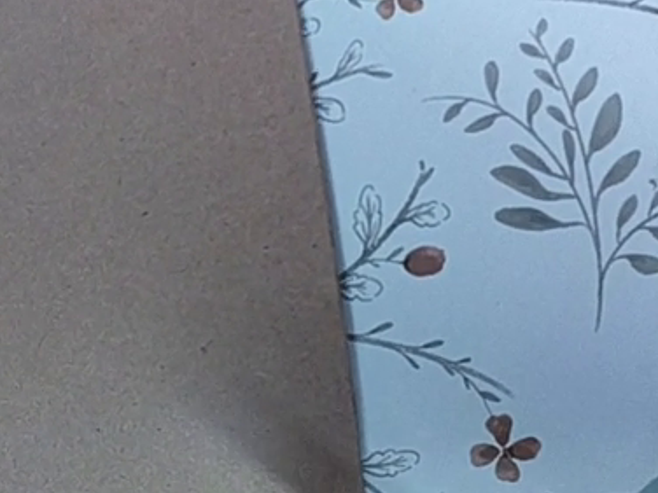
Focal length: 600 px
pixel (55, 354) depth value ... 150 mm.
lens-to-pixel (436, 74) distance ... 113 mm.
pixel (405, 76) z distance from camera ... 115 mm.
pixel (531, 90) range from camera ... 106 mm.
camera range to pixel (37, 6) ... 164 mm.
